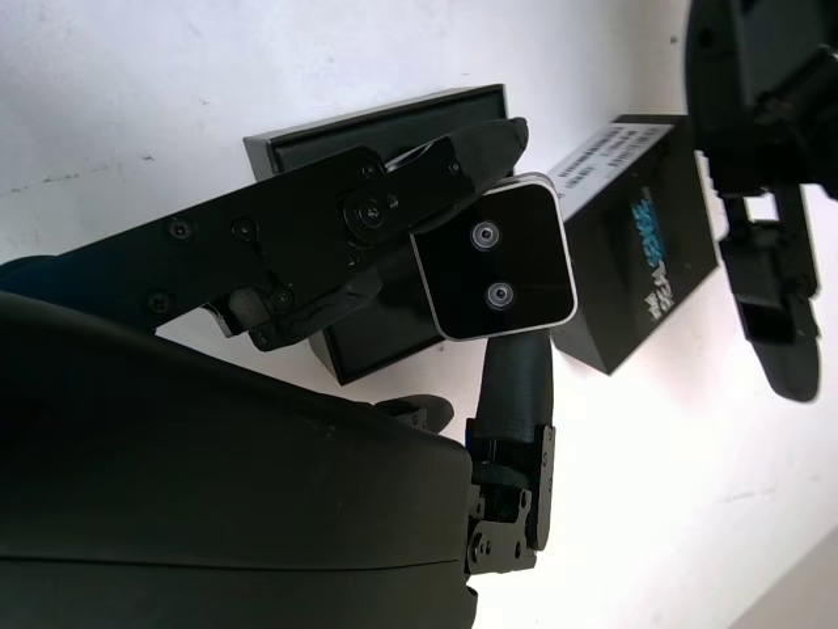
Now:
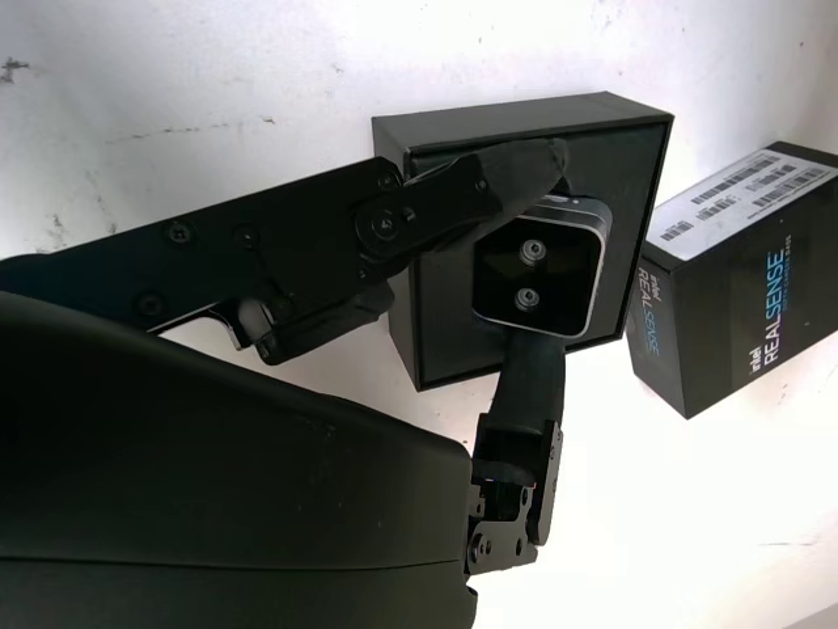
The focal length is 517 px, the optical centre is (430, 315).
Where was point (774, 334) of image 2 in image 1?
[662, 280]
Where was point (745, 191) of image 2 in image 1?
[600, 158]
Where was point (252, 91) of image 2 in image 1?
[125, 132]
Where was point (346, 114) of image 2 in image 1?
[220, 141]
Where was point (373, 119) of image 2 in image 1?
[245, 140]
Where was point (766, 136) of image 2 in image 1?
[609, 112]
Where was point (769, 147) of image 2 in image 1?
[614, 121]
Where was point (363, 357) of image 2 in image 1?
[287, 374]
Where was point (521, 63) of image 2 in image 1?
[374, 76]
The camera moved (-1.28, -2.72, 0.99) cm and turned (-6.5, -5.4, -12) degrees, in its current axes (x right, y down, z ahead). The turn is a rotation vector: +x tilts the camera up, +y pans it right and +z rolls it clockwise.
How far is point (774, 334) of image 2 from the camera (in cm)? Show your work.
In image 1: (662, 280)
Lens distortion: small
Without the rotation = (662, 280) rotated by (6.5, 5.4, 12) degrees = (734, 275)
Parallax in y = 275 - 334 = -59 px
Pixels from centre = 275 - 315 = -40 px
Depth = (focal length × move down - pixels from centre × move ahead) / parallax = (517 × (-2.72) - (-40) × 0.99) / (-59) = (-1406.24 - (-39.6)) / (-59) = -1366.64 / (-59) = 23.2 cm
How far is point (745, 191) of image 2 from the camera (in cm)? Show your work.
In image 1: (600, 158)
Lens distortion: small
Without the rotation = (600, 158) rotated by (6.5, 5.4, 12) degrees = (702, 132)
Parallax in y = 132 - 191 = -59 px
Pixels from centre = 132 - 315 = -183 px
Depth = (focal length × move down - pixels from centre × move ahead) / parallax = (517 × (-2.72) - (-183) × 0.99) / (-59) = (-1406.24 - (-181.17)) / (-59) = -1225.07 / (-59) = 20.8 cm
